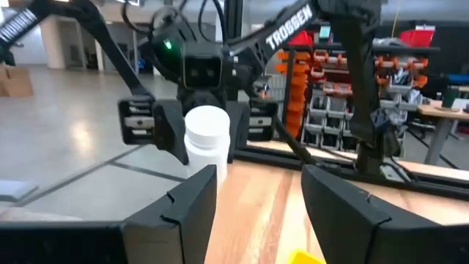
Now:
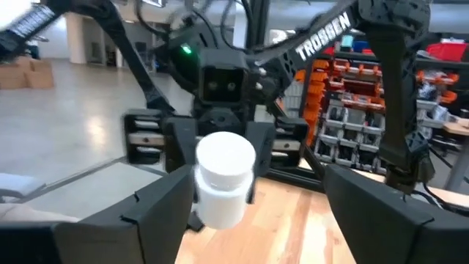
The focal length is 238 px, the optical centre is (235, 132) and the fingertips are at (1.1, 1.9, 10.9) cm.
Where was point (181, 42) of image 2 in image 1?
[163, 38]
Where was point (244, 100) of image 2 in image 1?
[222, 84]
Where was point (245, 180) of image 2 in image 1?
[224, 141]
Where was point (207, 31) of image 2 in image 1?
[185, 27]
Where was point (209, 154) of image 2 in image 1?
[194, 121]
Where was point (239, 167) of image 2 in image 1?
[218, 130]
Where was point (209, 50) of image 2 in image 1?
[188, 43]
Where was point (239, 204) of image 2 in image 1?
[221, 162]
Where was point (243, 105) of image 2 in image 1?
[221, 89]
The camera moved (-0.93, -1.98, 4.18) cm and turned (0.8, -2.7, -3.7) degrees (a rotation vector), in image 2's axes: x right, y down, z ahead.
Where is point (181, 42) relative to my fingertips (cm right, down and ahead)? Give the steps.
Match in image 1: (163, 38)
Lens distortion: small
Without the rotation = (163, 38) rotated by (-0.8, 2.7, 3.7) degrees = (181, 39)
Parallax in y = 39 - 42 = -3 px, too small to triangulate
Depth ≈ 26.8 cm
Right of the camera = (x - centre x) · depth / focal length = (181 - 235) · 26.8 / 238 = -6.1 cm
Down from the camera = (y - centre y) · depth / focal length = (42 - 132) · 26.8 / 238 = -10.1 cm
Offset = (right, down, depth) - fingertips = (-6.1, -10.1, 26.8) - (1.1, 1.9, 10.9) = (-7.2, -12.0, 15.9) cm
Between the fingers? no
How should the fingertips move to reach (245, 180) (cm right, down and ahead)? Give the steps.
Match in image 1: (224, 141)
Lens distortion: small
Without the rotation = (224, 141) rotated by (-0.8, 2.7, 3.7) degrees = (235, 144)
Parallax in y = 144 - 180 = -36 px
Pixels from centre = 144 - 132 = 12 px
Depth = (focal length · move down - pixels from centre · move ahead) / parallax = (238 · (-1.98) - 12 · 4.18) / (-36) = (-471.24 - 50.16) / (-36) = -521.4 / (-36) = 14.5 cm
Right of the camera = (x - centre x) · depth / focal length = (245 - 235) · 14.5 / 238 = 0.6 cm
Down from the camera = (y - centre y) · depth / focal length = (180 - 132) · 14.5 / 238 = 2.9 cm
Offset = (right, down, depth) - fingertips = (0.6, 2.9, 14.5) - (1.1, 1.9, 10.9) = (-0.5, 1.0, 3.6) cm
Between the fingers? no
